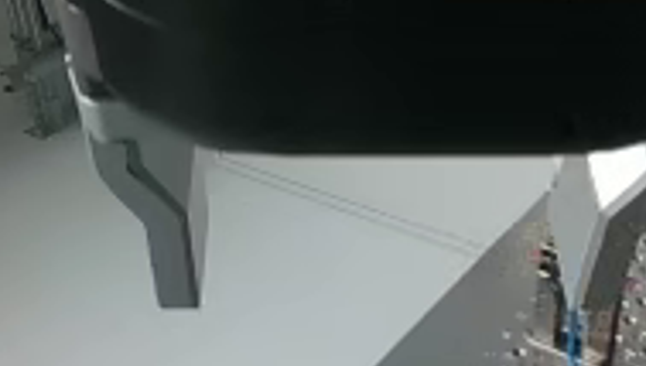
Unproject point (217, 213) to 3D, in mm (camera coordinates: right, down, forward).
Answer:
(-196, 57, 1913)

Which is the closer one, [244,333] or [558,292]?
[558,292]

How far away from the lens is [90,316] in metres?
1.683

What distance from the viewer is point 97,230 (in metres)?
1.884

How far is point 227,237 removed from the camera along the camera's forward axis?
184.5 centimetres

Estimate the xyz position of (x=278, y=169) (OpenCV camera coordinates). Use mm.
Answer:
(-85, -26, 1983)

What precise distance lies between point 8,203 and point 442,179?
2.743 feet

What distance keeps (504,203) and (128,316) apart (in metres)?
0.642

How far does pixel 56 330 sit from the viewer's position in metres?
1.660

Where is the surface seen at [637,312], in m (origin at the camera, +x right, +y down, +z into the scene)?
(0.185, 0.077, 0.613)

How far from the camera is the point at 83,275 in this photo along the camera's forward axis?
1.776 m

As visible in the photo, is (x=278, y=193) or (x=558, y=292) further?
(x=278, y=193)

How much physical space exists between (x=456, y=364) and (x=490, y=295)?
66 millimetres

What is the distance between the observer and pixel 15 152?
2.135 m

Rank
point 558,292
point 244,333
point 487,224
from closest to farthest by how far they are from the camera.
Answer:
1. point 558,292
2. point 244,333
3. point 487,224

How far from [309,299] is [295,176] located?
33.1cm

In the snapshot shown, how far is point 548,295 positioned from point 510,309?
22.2 centimetres

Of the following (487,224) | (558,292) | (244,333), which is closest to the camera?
(558,292)

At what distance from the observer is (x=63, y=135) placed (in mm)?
2190

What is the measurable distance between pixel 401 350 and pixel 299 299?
1117 millimetres

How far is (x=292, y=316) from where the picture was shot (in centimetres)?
166.4

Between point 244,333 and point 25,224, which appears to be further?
point 25,224

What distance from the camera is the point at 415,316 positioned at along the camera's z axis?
5.457 feet
